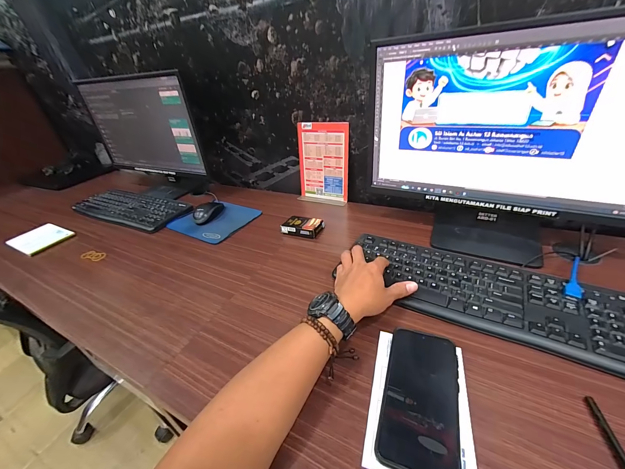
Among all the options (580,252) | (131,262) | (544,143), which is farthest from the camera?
(131,262)

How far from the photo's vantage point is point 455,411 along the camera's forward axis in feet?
0.955

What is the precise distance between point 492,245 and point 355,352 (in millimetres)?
352

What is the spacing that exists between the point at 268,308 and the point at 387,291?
203 millimetres

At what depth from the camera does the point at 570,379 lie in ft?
1.033

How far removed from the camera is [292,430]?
29.9 centimetres

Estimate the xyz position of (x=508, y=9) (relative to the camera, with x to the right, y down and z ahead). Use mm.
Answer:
(330, -380, 445)

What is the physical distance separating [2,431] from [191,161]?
139.7 centimetres

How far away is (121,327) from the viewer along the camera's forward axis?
0.433m

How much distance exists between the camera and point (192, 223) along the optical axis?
0.723 meters

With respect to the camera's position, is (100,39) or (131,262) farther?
(100,39)

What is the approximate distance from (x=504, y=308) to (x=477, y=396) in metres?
0.140

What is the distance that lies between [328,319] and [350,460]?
0.468ft

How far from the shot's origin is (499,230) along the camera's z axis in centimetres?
53.8

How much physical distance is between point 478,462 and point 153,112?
1076 millimetres

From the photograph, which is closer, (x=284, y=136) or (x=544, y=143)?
(x=544, y=143)

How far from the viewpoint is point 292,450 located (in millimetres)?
285

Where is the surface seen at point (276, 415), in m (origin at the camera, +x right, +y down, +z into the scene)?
(-0.037, 0.183, 0.267)

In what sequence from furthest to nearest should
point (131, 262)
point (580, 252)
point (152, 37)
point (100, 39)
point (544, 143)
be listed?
point (100, 39) > point (152, 37) > point (131, 262) > point (580, 252) > point (544, 143)

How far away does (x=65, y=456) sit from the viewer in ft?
3.213

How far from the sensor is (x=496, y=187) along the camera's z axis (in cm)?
48.6

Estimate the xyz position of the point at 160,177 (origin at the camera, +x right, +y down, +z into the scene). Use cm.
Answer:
(-63.8, -23.9, 110.3)

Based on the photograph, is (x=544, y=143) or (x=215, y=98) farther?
(x=215, y=98)
